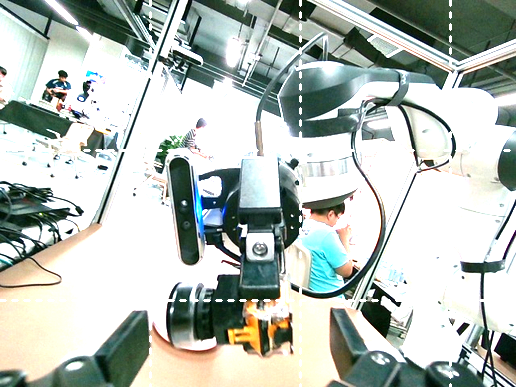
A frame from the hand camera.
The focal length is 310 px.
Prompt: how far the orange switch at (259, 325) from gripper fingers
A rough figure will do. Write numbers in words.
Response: Four centimetres

